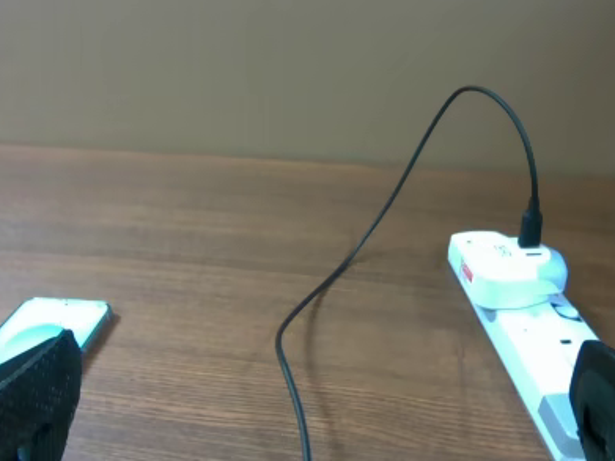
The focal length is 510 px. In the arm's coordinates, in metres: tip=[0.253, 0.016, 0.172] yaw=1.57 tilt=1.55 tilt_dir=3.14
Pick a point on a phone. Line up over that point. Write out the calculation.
Phone: at (43, 317)
Where the gripper would land: below the picture
Gap right in the picture ~ -0.199 m
Gap up in the picture ~ 0.213 m
Picture right, in the arm's axes = (cos(yaw), sin(yaw)) = (cos(1.57), sin(1.57)) = (0.001, 1.000)
Picture up, in the arm's axes = (-sin(yaw), cos(yaw)) = (-1.000, 0.001)
Move = gap right * picture right + gap up * picture up = -0.199 * (0.001, 1.000) + 0.213 * (-1.000, 0.001) = (-0.213, -0.199) m
Goal = tip + move = (0.253, 0.016) + (-0.213, -0.199) = (0.040, -0.183) m
Distance to move = sqrt((-0.213)**2 + (-0.199)**2) = 0.291 m
Lined up to begin with (within 0.02 m)? 0.291 >= 0.02, so no
